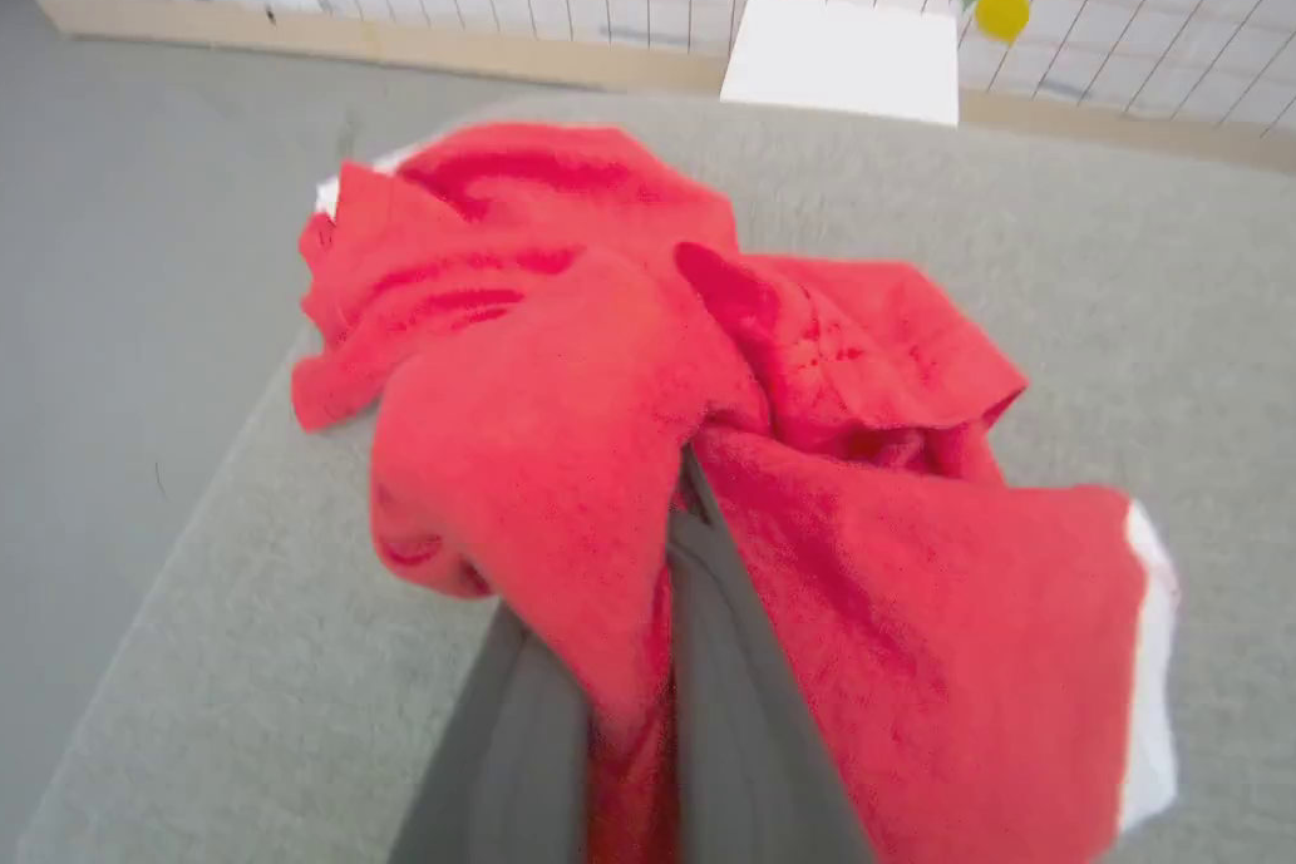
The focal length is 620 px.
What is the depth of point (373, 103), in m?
0.889
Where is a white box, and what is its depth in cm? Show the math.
Location: (843, 55)
Edges: (736, 39), (958, 64)
Apparent size = √((958 - 736)² + (64 - 39)²) = 223 px
True size ≈ 22.4 cm
Depth = focal length × true size / apparent size = 620 × 22.4 / 223 = 62.3 cm
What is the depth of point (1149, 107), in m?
0.657
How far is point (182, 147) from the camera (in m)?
0.892
